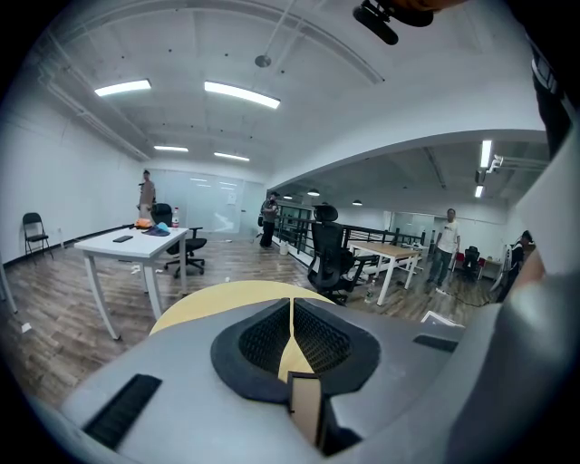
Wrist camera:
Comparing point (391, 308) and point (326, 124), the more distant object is point (326, 124).
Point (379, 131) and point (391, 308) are 2.5 m apart.
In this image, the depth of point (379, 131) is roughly 1.5 m.
